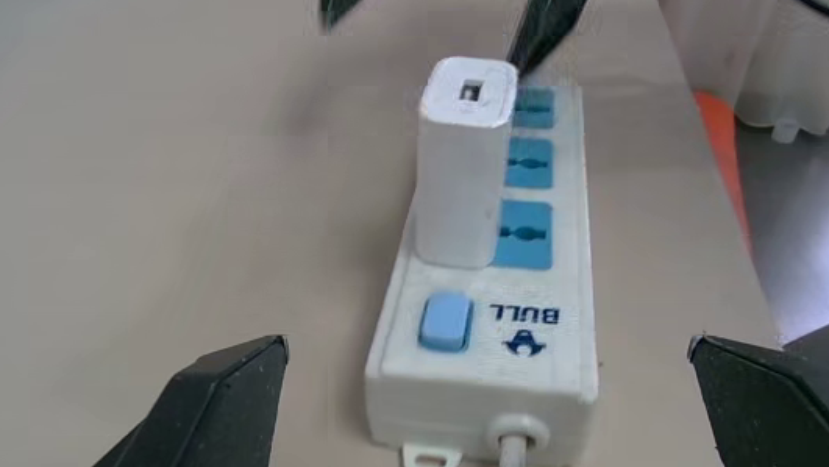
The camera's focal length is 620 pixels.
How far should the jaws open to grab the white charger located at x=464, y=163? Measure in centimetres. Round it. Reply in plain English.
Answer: The white charger located at x=464, y=163 is approximately 2 cm in width.
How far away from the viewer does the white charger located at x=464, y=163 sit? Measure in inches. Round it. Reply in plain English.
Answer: The white charger located at x=464, y=163 appears at a camera distance of 6 in.
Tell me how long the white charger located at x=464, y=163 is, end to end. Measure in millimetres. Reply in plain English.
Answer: The real-world length of the white charger located at x=464, y=163 comes to approximately 57 mm.
